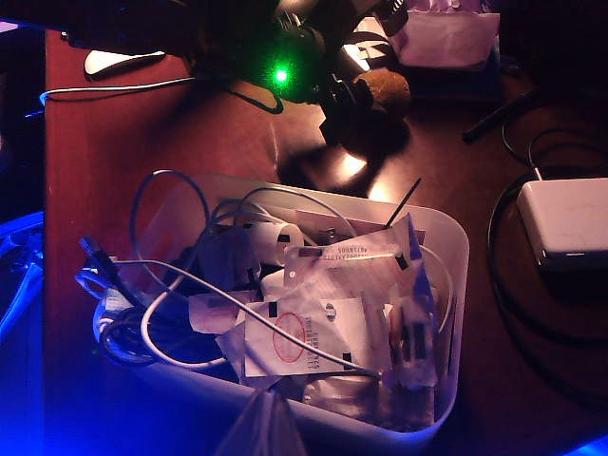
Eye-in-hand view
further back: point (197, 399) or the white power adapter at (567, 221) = The white power adapter at (567, 221)
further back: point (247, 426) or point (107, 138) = Point (107, 138)
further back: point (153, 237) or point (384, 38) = Point (384, 38)
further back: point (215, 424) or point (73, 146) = Point (73, 146)
